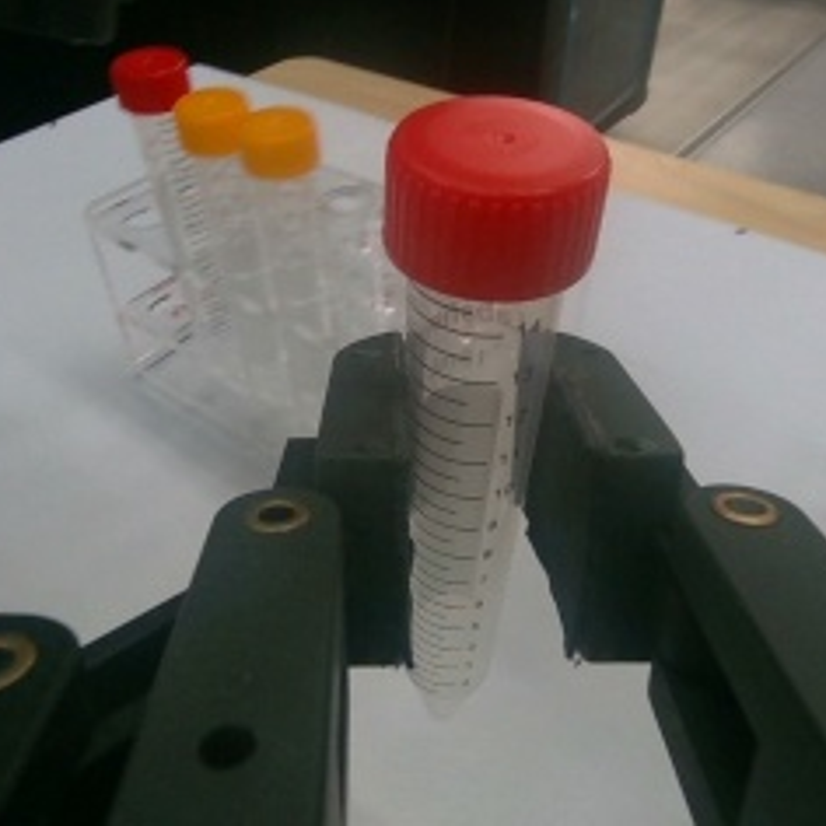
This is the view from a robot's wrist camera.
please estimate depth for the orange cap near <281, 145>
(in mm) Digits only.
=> 190
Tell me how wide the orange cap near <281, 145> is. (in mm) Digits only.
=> 18
